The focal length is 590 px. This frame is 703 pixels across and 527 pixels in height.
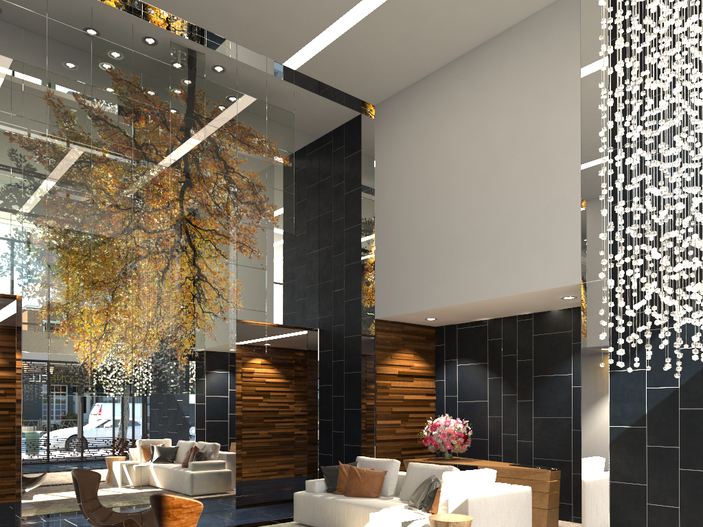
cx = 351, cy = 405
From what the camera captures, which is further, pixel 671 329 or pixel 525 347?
pixel 525 347

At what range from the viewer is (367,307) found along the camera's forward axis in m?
8.80

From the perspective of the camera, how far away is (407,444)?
9.05 meters

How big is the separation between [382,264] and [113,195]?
12.0 ft

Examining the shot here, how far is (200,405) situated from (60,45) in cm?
474

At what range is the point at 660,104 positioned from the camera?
4.69 m

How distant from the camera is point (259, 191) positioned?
7.93 meters

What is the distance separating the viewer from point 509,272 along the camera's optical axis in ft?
22.7

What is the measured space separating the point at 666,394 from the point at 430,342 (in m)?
4.29

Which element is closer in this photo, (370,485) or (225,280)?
(370,485)

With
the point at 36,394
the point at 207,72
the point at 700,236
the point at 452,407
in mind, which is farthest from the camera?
the point at 452,407

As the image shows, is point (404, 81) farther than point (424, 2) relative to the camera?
Yes

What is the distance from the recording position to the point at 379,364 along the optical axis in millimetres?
8726

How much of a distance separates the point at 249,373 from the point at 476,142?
21.9ft

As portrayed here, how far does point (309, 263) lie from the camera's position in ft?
31.5

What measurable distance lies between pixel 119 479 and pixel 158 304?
7.68 feet

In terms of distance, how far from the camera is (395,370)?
29.3 feet

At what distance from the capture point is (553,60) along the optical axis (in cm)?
648

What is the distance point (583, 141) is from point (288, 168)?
3916mm

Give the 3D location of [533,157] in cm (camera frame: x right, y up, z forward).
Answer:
(205, 280, 667)

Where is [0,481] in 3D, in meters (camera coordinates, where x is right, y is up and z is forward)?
(-5.52, -1.19, 9.31)

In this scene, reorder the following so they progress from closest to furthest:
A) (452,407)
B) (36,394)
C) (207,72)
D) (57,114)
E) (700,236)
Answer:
(700,236) → (57,114) → (36,394) → (207,72) → (452,407)

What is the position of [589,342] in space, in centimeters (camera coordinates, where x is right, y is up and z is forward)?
(247, 65, 615)
